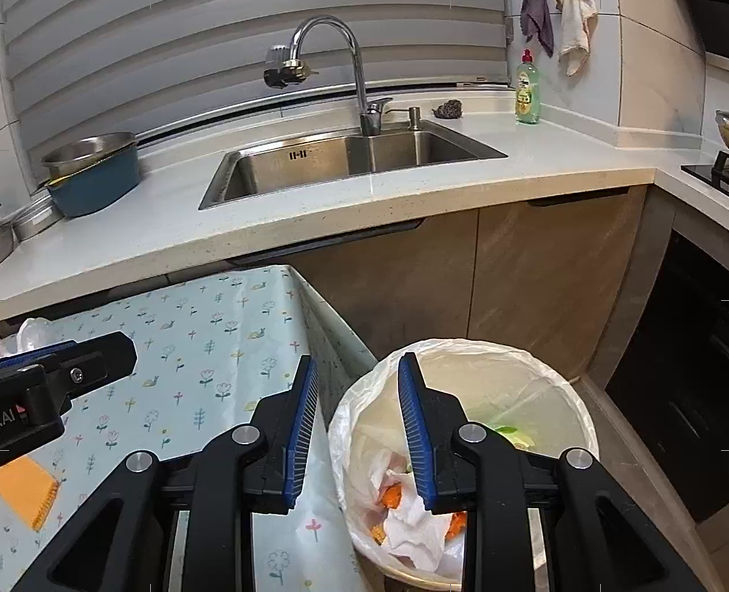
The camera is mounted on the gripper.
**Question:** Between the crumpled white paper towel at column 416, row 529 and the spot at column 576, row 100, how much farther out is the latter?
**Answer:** 48.7 cm

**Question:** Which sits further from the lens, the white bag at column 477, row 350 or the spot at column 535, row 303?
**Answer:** the spot at column 535, row 303

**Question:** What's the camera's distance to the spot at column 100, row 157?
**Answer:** 60.5 cm

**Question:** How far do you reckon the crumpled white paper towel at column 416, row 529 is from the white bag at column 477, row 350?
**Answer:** 19.3 cm

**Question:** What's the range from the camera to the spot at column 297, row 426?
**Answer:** 8.9 cm

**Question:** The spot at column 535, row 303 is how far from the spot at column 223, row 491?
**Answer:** 78.8 cm

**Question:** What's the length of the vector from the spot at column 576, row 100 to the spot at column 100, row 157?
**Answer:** 123.3 cm

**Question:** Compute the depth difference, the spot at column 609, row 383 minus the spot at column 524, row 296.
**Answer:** 21.9 cm

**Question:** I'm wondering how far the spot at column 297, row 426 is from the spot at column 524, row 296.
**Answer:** 71.9 cm

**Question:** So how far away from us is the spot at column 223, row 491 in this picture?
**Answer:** 6.4 cm

